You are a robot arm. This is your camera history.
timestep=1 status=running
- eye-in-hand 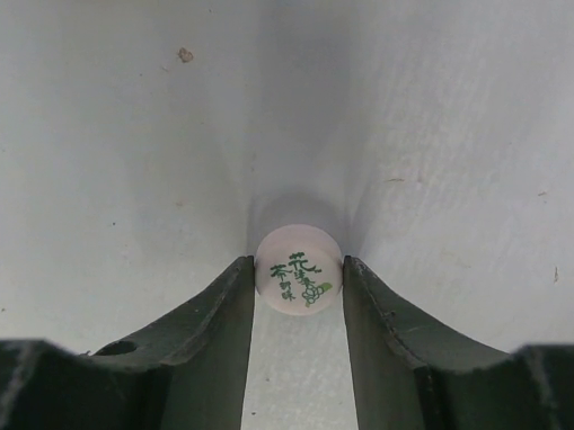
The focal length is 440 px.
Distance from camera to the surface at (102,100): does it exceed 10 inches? no
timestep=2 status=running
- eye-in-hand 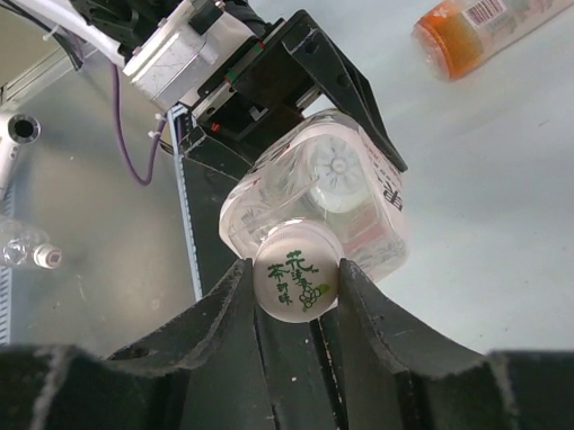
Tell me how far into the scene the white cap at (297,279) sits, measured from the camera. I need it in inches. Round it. 6
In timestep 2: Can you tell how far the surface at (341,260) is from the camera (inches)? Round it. 6
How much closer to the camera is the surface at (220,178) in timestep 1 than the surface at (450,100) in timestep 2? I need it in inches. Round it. 11
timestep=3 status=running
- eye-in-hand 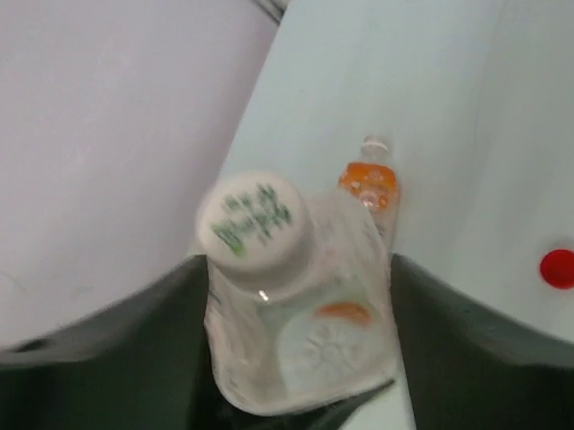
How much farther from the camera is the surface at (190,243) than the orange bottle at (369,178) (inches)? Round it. 13
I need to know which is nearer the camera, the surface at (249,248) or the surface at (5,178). surface at (249,248)
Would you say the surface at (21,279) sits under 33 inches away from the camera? yes
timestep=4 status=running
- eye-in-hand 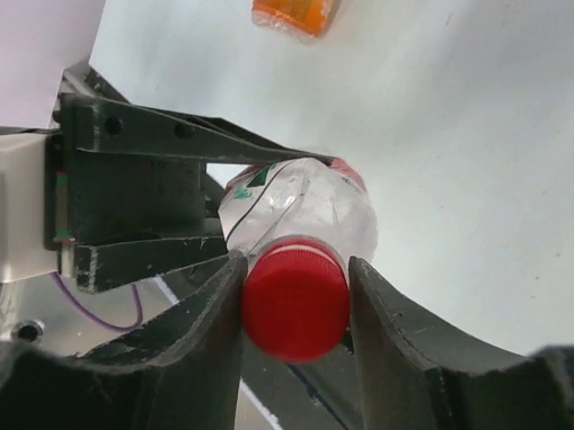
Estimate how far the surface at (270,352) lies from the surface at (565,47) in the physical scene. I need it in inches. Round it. 11
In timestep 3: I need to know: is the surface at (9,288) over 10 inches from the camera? yes
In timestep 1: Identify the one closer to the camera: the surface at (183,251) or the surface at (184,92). surface at (184,92)
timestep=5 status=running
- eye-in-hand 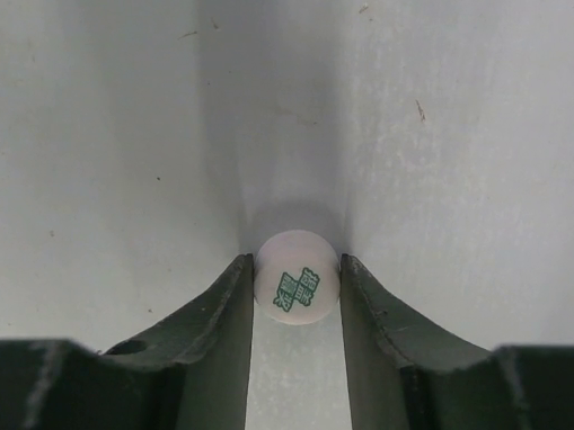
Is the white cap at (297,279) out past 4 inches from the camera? yes
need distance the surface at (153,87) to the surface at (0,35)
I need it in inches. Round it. 2
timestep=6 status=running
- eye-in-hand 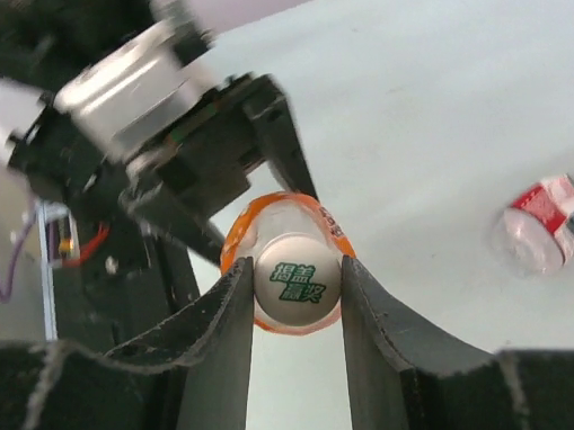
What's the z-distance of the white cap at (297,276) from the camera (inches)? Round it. 6
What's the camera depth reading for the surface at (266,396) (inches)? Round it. 16
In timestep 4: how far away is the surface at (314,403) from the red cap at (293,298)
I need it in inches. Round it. 13
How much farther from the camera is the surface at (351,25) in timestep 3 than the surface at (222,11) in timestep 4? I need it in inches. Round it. 8
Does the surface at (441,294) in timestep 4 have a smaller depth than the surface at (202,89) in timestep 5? no
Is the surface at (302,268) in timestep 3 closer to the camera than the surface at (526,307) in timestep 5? yes
